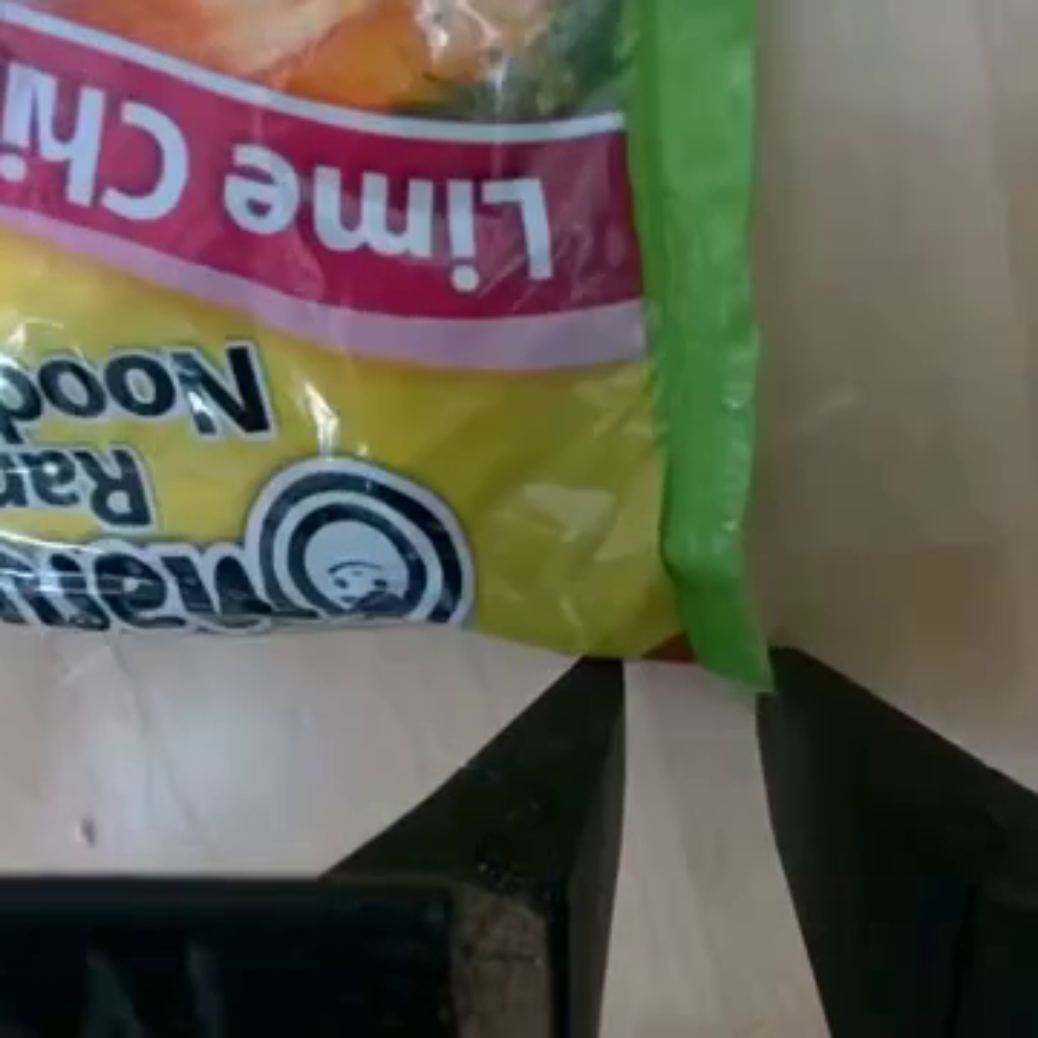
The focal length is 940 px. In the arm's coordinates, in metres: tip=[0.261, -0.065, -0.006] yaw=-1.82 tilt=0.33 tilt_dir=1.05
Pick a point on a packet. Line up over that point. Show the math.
Packet: pixel (180, 284)
Spot straight below the gripper: (693, 673)
Error right in the picture ~ -0.042 m
Error up in the picture ~ 0.045 m
Picture right, in the arm's axes = (cos(yaw), sin(yaw)) = (cos(-1.82), sin(-1.82)) = (-0.247, -0.969)
Picture up, in the arm's axes = (-sin(yaw), cos(yaw)) = (0.969, -0.247)
Move = error right * picture right + error up * picture up = -0.042 * (-0.247, -0.969) + 0.045 * (0.969, -0.247) = (0.054, 0.030) m
Target = tip + move = (0.261, -0.065) + (0.054, 0.030) = (0.315, -0.035) m
Distance to move = sqrt(0.054**2 + 0.030**2) = 0.062 m
Lined up to begin with (within 0.02 m)? 0.062 >= 0.02, so no
